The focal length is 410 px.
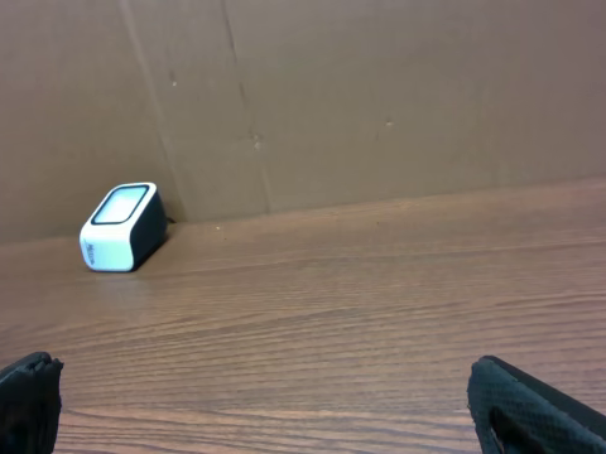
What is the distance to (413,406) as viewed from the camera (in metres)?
0.299

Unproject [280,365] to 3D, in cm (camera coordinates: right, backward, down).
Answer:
(-2.0, -35.5, 12.0)

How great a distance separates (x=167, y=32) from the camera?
555 mm

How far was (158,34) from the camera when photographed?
0.558 meters

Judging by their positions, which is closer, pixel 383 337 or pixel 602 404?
pixel 602 404

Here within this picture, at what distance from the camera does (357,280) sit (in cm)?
45.0

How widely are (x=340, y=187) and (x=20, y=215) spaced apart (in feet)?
1.993

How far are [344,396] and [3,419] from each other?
275mm

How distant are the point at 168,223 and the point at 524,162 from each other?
1.807ft

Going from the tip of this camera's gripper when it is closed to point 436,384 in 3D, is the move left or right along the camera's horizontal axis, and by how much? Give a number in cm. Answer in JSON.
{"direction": "right", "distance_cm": 10.6}

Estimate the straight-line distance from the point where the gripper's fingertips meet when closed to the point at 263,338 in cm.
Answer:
30.5

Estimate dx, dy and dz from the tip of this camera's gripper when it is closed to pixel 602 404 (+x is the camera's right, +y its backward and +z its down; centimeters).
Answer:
(20.2, -18.5, 8.1)

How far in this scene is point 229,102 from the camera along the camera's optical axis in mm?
591

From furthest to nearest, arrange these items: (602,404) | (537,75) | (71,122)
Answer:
(71,122) → (537,75) → (602,404)

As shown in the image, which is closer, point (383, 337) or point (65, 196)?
point (383, 337)

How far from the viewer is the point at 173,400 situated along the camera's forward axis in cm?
33.6

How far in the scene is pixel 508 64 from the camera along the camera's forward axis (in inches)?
20.78

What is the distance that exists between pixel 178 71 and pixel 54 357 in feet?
1.338

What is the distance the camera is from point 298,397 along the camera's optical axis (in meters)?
0.320

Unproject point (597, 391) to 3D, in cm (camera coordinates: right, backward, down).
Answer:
(19.8, -28.8, 11.1)

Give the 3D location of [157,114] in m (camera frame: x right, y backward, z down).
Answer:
(-0.224, -0.612, -0.173)

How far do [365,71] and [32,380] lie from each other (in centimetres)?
54.5

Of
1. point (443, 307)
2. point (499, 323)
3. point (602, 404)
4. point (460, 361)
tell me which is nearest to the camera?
point (602, 404)

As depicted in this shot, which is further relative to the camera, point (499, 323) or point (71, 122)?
point (71, 122)

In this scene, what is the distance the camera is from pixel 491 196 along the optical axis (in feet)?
1.901

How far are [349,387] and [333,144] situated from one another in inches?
14.63

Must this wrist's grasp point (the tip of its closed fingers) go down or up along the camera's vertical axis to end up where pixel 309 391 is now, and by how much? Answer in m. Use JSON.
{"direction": "down", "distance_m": 0.096}
